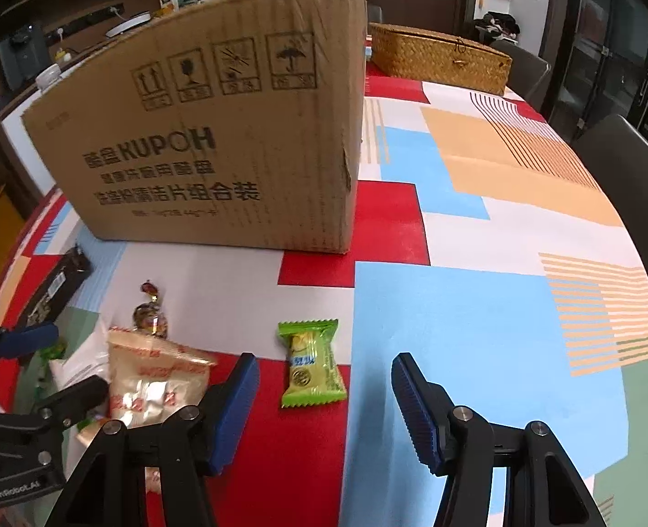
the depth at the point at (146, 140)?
Around 0.113 m.
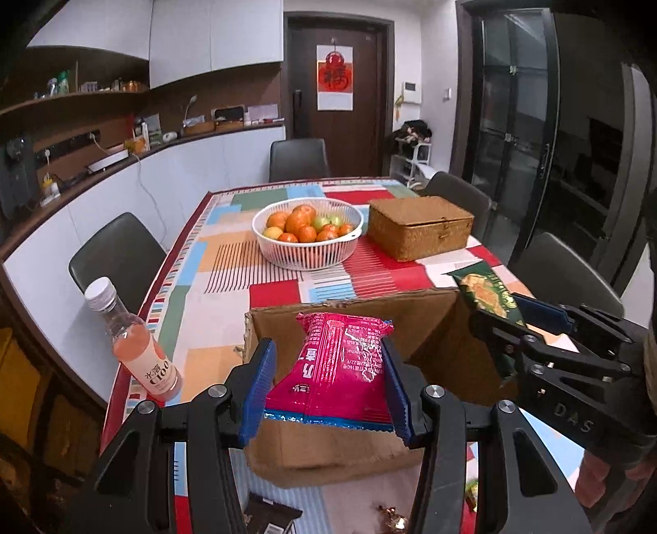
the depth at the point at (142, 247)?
Around 0.697 m.
